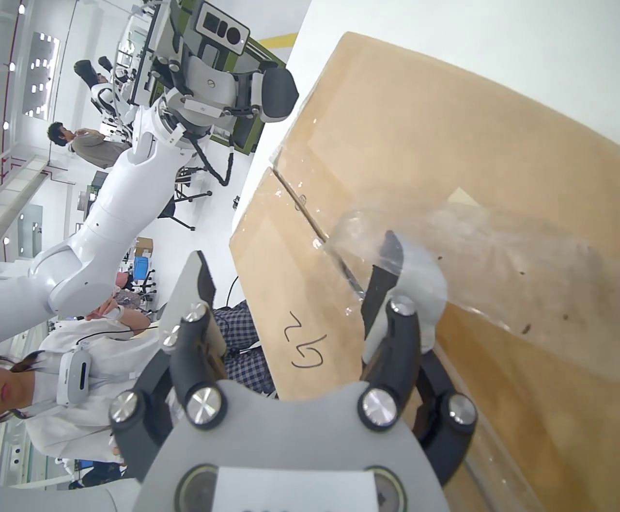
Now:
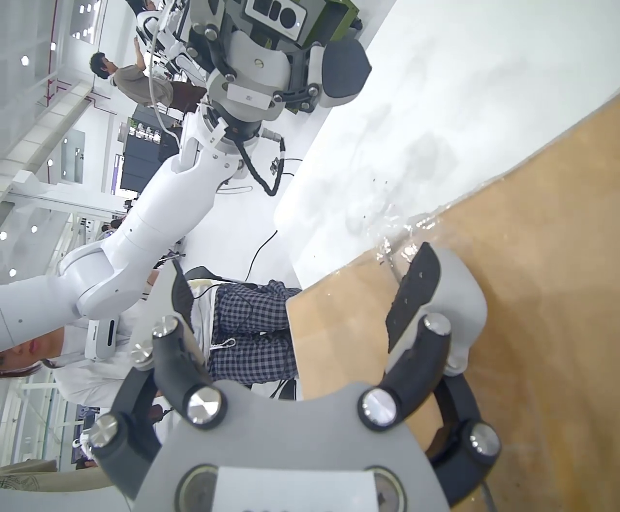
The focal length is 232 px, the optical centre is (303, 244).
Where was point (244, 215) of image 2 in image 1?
[214, 256]
